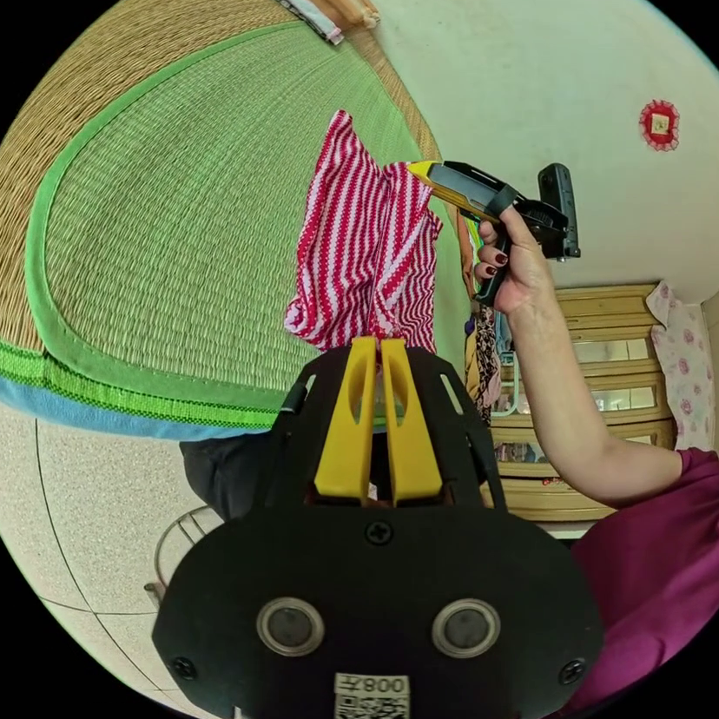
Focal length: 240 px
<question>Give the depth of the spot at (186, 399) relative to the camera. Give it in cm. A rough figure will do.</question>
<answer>I'd say 15 cm.</answer>
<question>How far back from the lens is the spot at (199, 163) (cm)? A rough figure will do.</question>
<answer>About 15 cm.</answer>
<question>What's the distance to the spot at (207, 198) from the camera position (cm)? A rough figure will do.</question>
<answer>16 cm or so.</answer>
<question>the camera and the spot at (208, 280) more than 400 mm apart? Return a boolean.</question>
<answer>False</answer>
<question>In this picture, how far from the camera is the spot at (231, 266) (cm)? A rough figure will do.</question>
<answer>19 cm, roughly.</answer>
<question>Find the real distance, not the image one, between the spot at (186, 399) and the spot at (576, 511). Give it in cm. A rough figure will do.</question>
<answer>That's roughly 273 cm.</answer>
